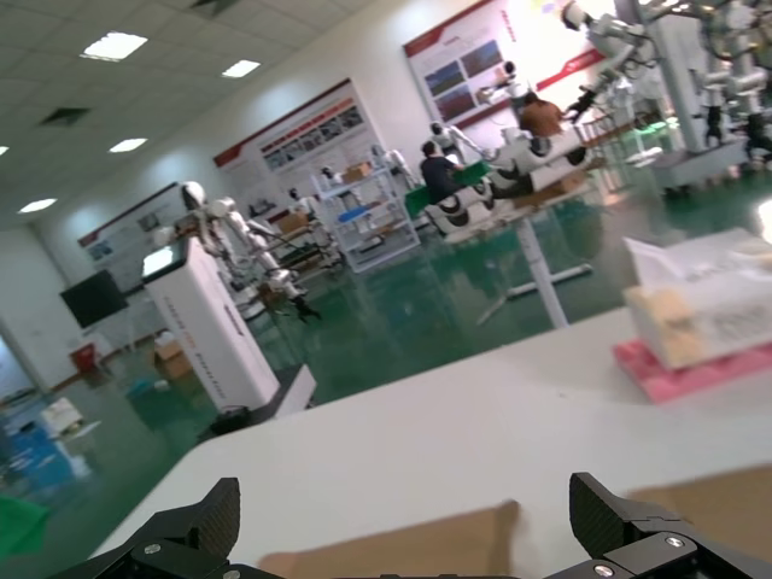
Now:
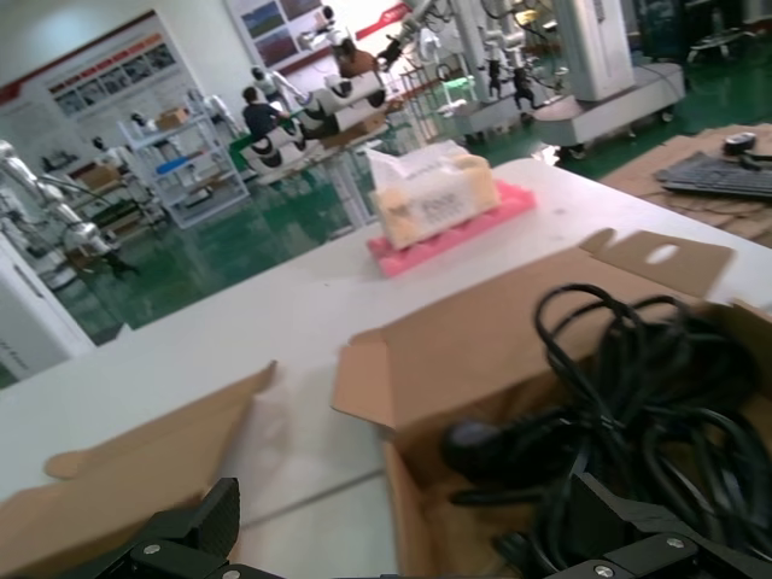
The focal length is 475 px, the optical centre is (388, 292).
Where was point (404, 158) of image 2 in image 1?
[672, 249]
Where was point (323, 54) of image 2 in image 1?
[501, 107]
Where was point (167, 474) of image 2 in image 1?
out of view
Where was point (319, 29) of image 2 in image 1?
[498, 84]
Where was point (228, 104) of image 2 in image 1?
[406, 157]
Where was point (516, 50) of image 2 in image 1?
[752, 93]
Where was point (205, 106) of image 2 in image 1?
[386, 160]
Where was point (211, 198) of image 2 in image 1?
[383, 244]
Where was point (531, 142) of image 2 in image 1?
[757, 198]
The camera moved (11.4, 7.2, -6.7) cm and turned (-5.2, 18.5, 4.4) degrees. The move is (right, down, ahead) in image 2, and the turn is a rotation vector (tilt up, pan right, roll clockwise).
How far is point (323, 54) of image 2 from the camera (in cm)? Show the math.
Same point in image 1: (501, 107)
Lens distortion: small
Corrected for the turn = (501, 107) rotated by (5.2, -18.5, -4.4) degrees = (330, 57)
Disparity in x = 330 - 323 = 7 px, too small to triangulate
Estimated depth ≈ 574.1 cm
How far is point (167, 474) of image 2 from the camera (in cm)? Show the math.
Same point in image 1: out of view, so can't triangulate
Estimated depth ≈ 44.0 cm
